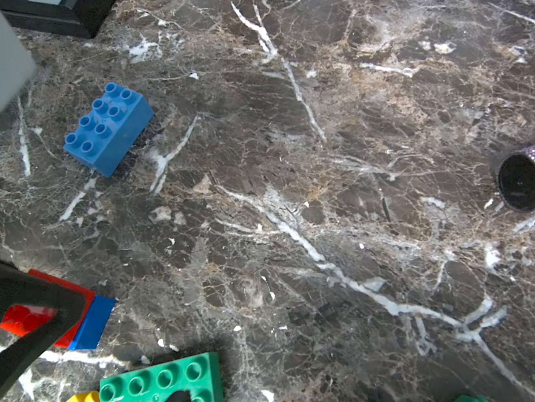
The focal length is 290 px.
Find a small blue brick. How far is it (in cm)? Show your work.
Pixel: (121, 114)
Edge pixels: (83, 163), (134, 91)
Size in pixels = sqrt((134 - 83)**2 + (163 - 91)**2) = 88 px
Physical size ~ 6.4 cm
Distance = focal length * physical size / size in pixels = 290 * 6.4 / 88 = 21.1 cm
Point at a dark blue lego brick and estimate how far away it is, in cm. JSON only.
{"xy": [87, 339], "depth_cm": 17.5}
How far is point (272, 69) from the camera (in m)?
0.25
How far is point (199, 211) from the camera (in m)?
0.21
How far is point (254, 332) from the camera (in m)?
0.18
